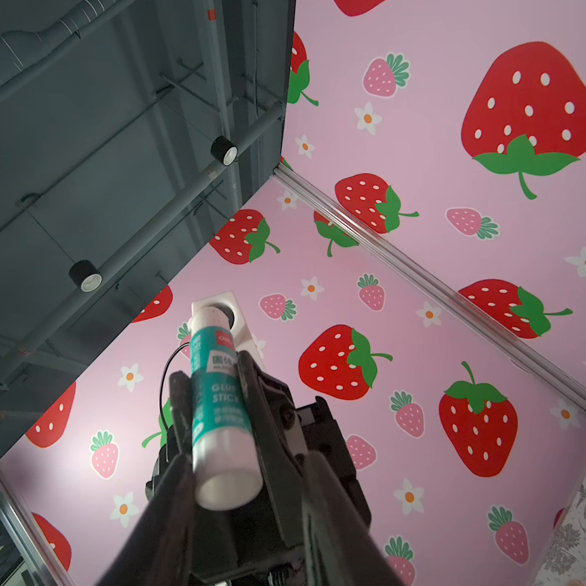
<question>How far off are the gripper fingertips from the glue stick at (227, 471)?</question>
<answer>About 0.3 in.</answer>
